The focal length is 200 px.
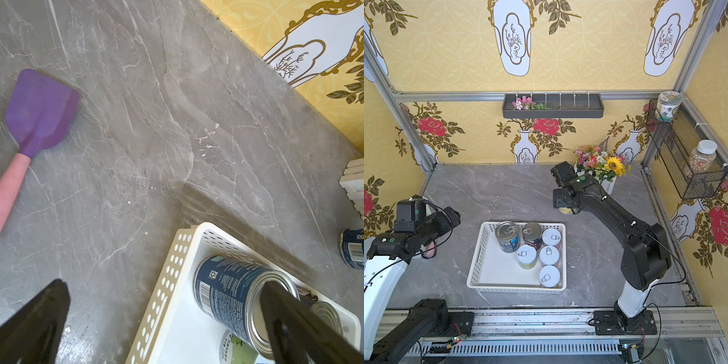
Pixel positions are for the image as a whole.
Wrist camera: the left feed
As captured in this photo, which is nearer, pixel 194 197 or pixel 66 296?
pixel 66 296

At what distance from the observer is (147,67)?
0.346 meters

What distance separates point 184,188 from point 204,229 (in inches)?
4.09

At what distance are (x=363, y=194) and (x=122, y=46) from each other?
632mm

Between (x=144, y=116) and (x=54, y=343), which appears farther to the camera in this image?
(x=144, y=116)

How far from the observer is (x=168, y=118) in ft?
1.151

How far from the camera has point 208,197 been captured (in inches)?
14.41

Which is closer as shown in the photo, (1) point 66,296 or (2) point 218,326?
(1) point 66,296

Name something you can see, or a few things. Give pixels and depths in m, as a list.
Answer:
- pink handle [0, 200]: 0.202 m

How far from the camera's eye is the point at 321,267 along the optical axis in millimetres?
478

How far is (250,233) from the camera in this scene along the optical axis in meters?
0.399

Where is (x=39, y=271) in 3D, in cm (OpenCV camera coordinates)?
(-17.3, 10.1, 23.1)

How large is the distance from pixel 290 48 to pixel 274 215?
1.193 ft

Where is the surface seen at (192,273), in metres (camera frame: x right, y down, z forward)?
(0.015, 0.134, 0.326)

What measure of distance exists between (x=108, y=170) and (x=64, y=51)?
0.179 meters

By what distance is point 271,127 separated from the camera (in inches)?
18.76

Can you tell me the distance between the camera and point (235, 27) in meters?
0.477

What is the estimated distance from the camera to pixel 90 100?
28.9 centimetres
